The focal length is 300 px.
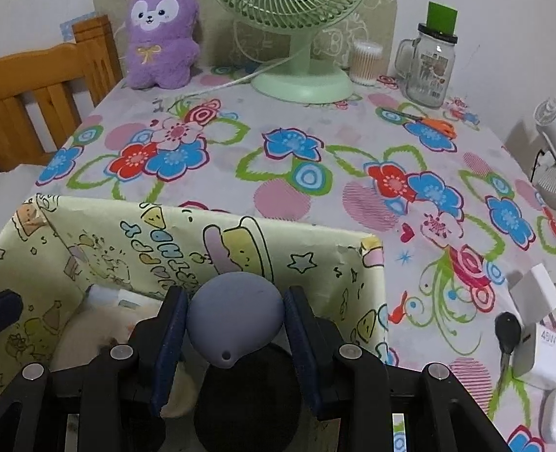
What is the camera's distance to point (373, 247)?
12.6 centimetres

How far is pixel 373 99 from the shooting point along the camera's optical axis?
0.45 meters

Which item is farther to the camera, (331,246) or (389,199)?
(389,199)

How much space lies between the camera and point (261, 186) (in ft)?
0.95

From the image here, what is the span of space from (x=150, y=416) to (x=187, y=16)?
517mm

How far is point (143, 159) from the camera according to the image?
31.3cm

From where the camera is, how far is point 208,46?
0.49m

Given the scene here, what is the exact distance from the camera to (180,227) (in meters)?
0.13

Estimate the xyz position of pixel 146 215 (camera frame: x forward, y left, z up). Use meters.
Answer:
(0.132, 0.061, 0.005)

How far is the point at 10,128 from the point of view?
0.51m

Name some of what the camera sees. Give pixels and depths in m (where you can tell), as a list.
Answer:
- white charger (540,348)
- floral tablecloth (286,157): 0.321 m
- black key (505,333)

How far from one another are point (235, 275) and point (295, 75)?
1.340 feet

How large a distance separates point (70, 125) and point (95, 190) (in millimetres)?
436

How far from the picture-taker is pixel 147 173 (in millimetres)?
298

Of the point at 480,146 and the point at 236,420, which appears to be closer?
the point at 236,420

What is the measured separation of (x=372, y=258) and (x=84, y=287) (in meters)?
0.19

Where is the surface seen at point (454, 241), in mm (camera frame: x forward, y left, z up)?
(256, -172, -16)

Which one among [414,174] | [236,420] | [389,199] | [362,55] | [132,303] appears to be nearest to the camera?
[236,420]
